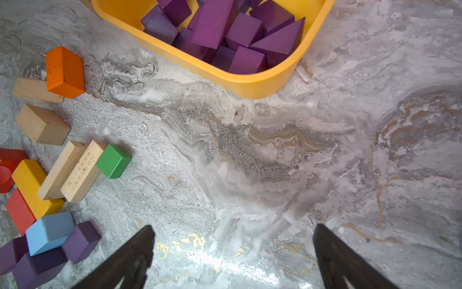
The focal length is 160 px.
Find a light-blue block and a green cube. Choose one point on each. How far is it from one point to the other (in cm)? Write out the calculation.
Light-blue block: at (49, 233), depth ≈ 19.0 cm
Green cube: at (113, 161), depth ≈ 19.9 cm
Gap across the image ≈ 10.3 cm
Depth gap = 19.9 - 19.0 = 0.9 cm
Distance = √(gap across the image² + depth gap²) = √(10.3² + 0.9²) = 10.3 cm
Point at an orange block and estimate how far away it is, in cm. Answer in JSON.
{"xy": [65, 72], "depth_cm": 22.7}
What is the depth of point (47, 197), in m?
0.205
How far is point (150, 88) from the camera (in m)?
0.222
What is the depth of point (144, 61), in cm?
23.2
